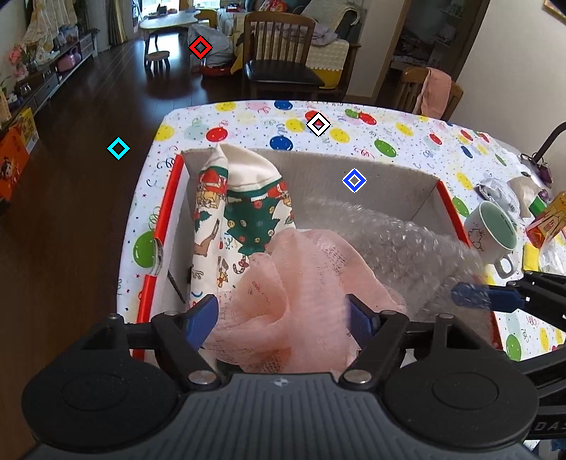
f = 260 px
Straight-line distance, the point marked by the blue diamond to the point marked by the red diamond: 2256 mm.
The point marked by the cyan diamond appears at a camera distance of 1399 mm.
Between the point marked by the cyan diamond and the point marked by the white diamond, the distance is 1493 mm.
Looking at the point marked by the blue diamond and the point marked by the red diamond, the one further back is the point marked by the red diamond.
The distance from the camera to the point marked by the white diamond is 456 mm.
